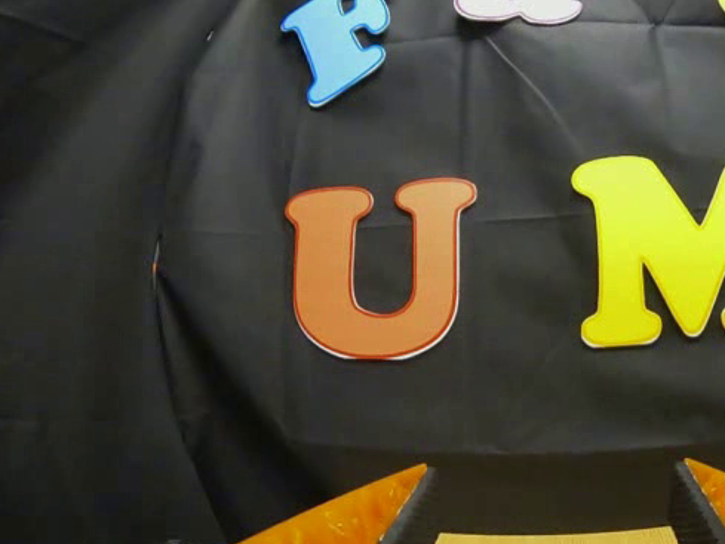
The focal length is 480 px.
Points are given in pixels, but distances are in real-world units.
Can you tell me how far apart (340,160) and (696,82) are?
2.120ft

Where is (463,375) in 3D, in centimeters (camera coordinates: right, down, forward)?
(14.5, 17.7, 68.1)

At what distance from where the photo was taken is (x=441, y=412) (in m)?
0.68

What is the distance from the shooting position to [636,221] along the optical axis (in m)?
0.60

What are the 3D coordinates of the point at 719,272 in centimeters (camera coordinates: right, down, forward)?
(51.0, 0.0, 53.7)

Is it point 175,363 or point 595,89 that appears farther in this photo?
point 175,363

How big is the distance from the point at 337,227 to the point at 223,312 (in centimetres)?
25.8

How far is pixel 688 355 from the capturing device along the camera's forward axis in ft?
1.79

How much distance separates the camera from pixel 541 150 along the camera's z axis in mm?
689

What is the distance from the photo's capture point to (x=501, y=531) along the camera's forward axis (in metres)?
0.63

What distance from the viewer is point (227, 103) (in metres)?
0.91

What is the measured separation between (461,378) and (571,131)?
479mm

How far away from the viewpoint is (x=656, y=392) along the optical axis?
0.56m

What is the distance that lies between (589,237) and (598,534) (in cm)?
53.2

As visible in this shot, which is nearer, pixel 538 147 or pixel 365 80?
pixel 538 147

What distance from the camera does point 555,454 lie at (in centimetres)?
59.8

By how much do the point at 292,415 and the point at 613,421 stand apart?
517mm

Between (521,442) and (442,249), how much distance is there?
0.36 meters

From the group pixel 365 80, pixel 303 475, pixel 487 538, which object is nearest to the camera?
pixel 487 538

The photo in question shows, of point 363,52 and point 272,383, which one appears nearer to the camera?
point 272,383

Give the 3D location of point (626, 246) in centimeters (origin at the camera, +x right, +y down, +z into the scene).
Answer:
(38.0, -4.3, 60.4)

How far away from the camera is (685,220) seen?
0.56m

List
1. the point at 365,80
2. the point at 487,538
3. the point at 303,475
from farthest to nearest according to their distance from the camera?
the point at 365,80 → the point at 303,475 → the point at 487,538
